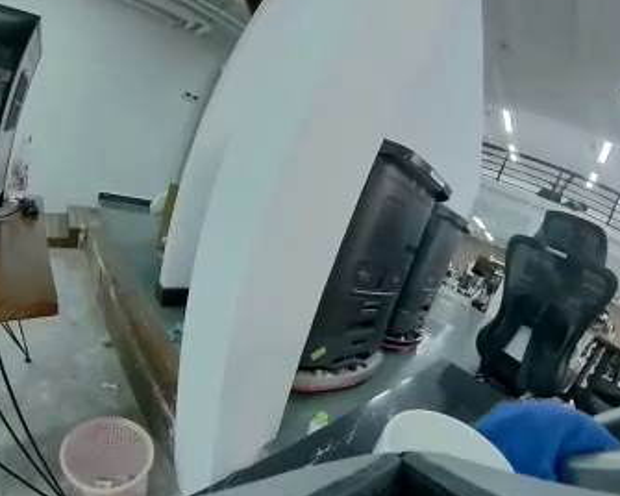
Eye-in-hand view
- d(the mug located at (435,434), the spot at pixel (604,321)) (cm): 289.9
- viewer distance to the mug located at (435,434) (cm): 10.8
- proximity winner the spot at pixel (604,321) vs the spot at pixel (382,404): spot at pixel (382,404)
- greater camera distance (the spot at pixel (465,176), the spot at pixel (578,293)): spot at pixel (465,176)
